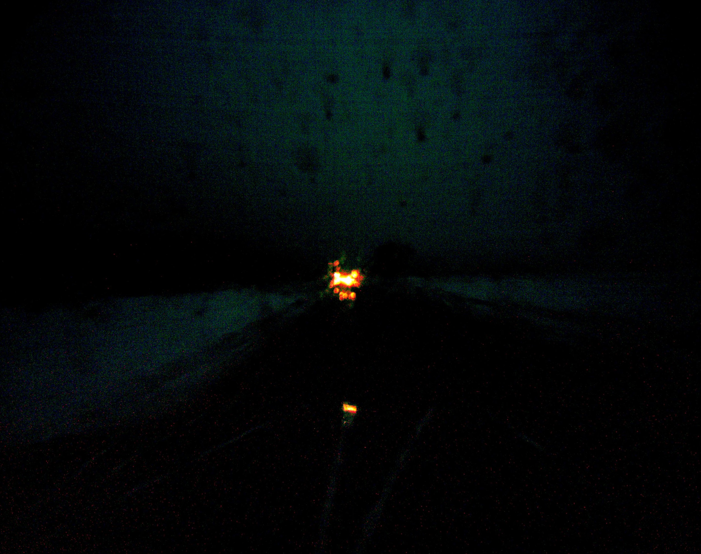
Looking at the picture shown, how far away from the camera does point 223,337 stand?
27.6ft

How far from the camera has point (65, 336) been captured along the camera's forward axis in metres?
9.87

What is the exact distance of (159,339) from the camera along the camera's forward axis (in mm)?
8959

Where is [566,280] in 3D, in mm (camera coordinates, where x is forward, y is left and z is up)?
(31321, -27295, -141)

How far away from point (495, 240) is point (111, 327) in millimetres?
16533

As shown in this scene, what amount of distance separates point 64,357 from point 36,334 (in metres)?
7.40

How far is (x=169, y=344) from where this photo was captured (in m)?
8.27

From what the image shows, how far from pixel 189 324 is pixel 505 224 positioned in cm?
1386

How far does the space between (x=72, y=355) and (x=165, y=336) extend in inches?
99.6

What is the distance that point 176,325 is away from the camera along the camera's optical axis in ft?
39.2

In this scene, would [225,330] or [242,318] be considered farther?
[242,318]

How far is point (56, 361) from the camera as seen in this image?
21.8 ft

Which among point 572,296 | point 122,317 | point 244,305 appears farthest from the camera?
point 244,305

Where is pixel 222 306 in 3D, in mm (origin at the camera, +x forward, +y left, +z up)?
(20107, 10575, -2184)

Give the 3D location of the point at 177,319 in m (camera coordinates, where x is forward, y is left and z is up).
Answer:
(14.04, 9.96, -2.25)

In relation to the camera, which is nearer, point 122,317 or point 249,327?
point 249,327

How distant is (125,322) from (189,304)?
12445 mm

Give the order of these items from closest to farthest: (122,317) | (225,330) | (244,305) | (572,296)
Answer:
(225,330) < (572,296) < (122,317) < (244,305)

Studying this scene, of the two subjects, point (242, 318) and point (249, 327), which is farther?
point (242, 318)

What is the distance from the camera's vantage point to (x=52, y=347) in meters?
8.01

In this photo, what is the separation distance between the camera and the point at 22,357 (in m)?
6.99

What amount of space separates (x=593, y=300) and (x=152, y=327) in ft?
72.1

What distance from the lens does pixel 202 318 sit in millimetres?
13753
